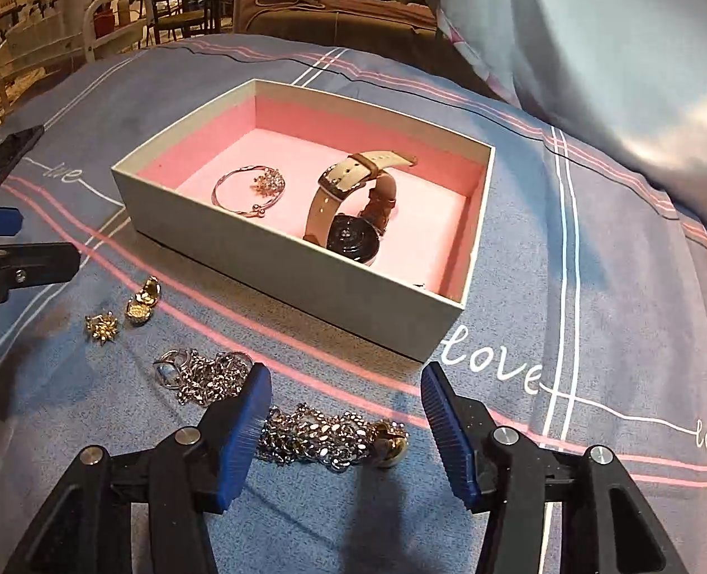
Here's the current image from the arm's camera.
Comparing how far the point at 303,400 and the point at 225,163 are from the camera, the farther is the point at 225,163.
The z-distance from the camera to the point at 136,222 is 18.2 cm.
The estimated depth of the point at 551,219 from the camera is 25.5 cm.
